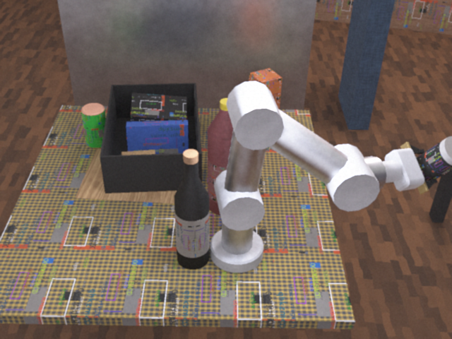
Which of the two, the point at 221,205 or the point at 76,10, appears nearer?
the point at 221,205

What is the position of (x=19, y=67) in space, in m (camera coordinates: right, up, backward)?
(-1.315, 0.650, -3.570)

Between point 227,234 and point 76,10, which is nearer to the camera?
point 227,234

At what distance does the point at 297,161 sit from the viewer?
1106 mm

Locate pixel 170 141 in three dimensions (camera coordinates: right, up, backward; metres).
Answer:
(-0.159, 0.080, -1.605)

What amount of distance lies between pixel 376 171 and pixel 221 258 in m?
0.397

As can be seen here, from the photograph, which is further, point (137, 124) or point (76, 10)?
point (76, 10)

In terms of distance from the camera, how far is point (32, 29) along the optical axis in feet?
13.269

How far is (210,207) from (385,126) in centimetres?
191.7

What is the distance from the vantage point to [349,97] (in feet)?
10.001

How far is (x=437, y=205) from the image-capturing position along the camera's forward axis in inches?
95.00

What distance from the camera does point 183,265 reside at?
1288 mm

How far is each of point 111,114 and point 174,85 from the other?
218mm

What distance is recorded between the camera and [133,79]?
78.58 inches

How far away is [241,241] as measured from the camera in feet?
4.122

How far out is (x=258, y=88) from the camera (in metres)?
1.092

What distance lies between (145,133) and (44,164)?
30.0 centimetres
